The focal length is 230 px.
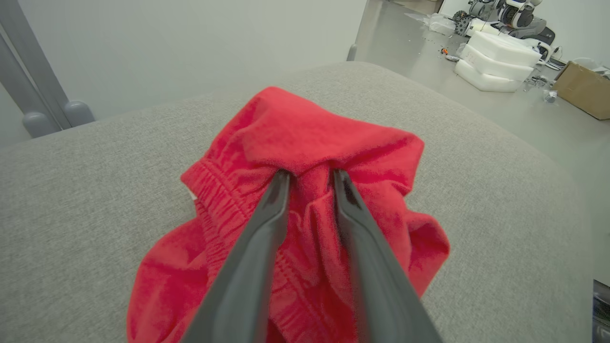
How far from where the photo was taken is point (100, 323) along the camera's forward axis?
0.118 meters

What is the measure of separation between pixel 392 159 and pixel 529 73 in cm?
203.0

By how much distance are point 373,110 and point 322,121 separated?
0.816 feet

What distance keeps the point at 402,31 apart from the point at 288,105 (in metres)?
3.007

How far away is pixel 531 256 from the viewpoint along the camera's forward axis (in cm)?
20.9

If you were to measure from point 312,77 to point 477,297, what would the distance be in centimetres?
36.0

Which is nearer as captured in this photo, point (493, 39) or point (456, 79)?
point (493, 39)

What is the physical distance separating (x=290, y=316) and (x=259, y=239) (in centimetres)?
4.3

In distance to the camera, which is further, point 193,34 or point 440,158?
point 193,34

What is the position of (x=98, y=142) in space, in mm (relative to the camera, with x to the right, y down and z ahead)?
(-199, -21, 219)

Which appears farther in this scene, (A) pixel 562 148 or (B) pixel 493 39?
(B) pixel 493 39

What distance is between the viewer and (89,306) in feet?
0.402

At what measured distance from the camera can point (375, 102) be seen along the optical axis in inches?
14.08

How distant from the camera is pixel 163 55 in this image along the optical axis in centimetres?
51.5

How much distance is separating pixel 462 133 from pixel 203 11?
0.581 m

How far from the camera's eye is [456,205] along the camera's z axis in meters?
0.230

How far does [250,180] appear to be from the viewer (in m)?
0.106

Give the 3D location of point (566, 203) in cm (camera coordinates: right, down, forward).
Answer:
(32.8, 5.0, 27.5)

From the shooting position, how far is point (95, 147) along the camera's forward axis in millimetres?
211

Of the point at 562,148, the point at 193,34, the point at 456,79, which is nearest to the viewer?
the point at 193,34

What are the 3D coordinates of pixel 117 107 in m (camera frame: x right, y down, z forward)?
(-0.420, -0.128, 0.512)

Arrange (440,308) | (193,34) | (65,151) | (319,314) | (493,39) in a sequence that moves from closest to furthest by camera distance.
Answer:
(319,314), (440,308), (65,151), (193,34), (493,39)

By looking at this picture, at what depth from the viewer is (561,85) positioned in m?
1.699
